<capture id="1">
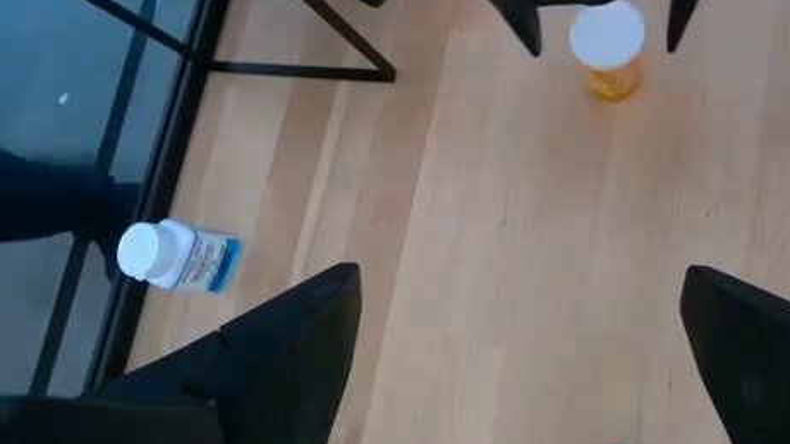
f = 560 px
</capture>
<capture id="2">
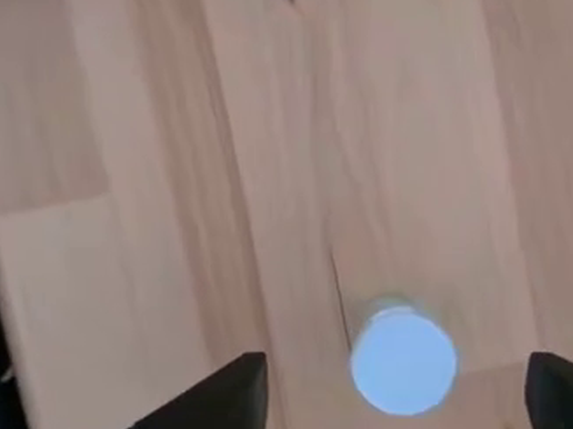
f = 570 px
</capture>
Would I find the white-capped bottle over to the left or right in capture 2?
right
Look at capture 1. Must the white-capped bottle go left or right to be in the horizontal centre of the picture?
right
